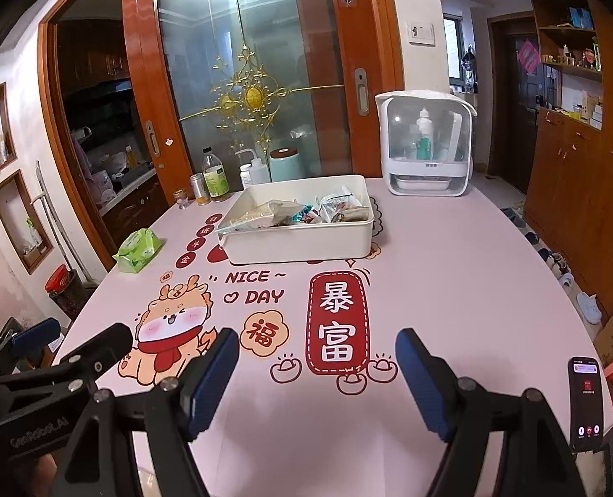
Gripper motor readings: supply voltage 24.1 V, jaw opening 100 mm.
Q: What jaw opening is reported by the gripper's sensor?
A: The reported jaw opening is 100 mm.
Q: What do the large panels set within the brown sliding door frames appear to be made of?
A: The panels appear to be made of glass.
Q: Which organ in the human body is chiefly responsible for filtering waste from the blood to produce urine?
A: The kidney.
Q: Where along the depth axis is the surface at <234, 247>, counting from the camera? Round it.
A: about 50 cm
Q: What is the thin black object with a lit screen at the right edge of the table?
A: A mobile phone.
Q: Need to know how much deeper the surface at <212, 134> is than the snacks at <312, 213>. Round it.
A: about 24 cm
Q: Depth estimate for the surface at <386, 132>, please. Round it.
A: about 60 cm
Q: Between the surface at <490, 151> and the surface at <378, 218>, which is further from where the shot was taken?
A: the surface at <490, 151>
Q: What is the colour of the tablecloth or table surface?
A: The table surface is pale pink.
